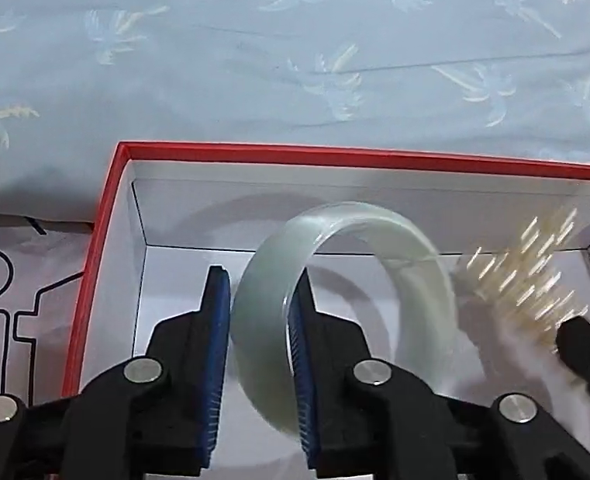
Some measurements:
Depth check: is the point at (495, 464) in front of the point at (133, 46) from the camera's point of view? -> Yes.
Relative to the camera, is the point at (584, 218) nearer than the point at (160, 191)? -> No.
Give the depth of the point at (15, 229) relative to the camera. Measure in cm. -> Around 18.5 centimetres.
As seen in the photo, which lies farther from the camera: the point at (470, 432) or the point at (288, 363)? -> The point at (288, 363).
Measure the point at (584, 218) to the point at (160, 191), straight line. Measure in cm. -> Around 18.5 centimetres.
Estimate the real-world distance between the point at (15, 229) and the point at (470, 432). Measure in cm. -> Around 19.2 centimetres.
